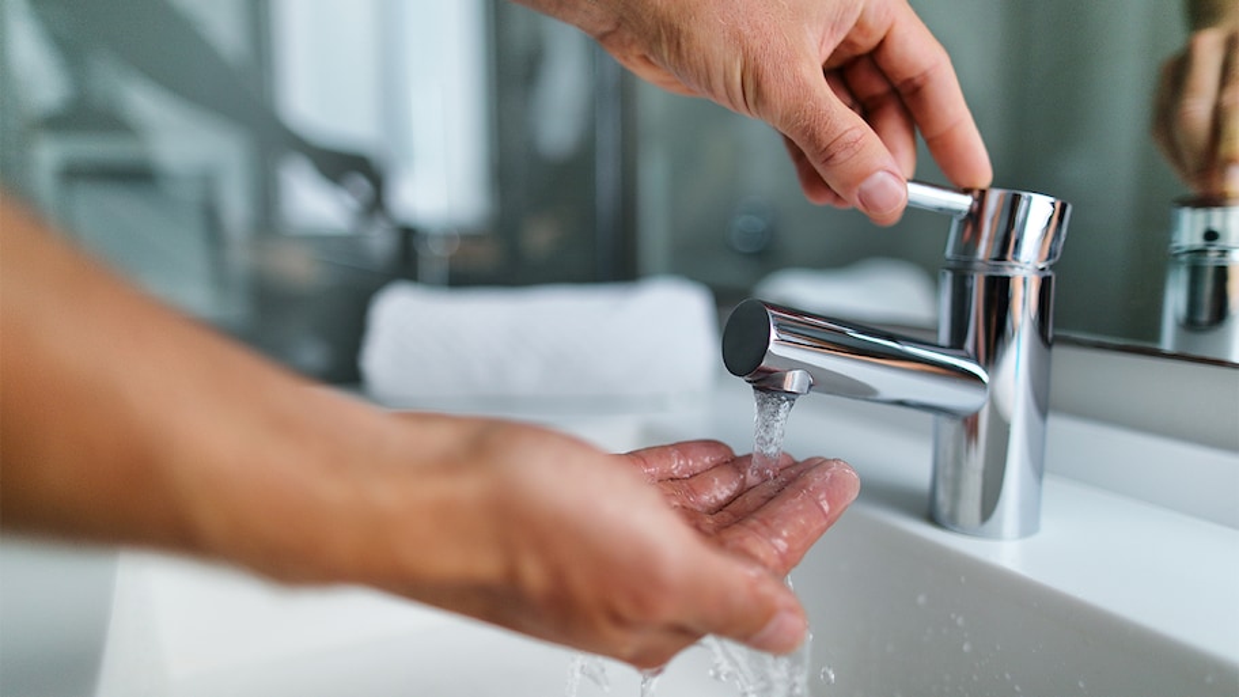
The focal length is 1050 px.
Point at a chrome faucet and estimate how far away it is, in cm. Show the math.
Position in the image: (948, 370)
Opposite edges: (731, 372), (1052, 329)
Span in pixels = sqrt((1052 - 731)**2 + (372 - 329)**2) = 324 px
Real span ~ 15.0 cm
Distance from the camera = focal length * real span / span in pixels = 1050 * 15.0 / 324 = 48.6 cm
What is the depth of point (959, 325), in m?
0.50
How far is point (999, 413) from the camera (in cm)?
49.4
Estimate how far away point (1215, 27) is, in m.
0.51
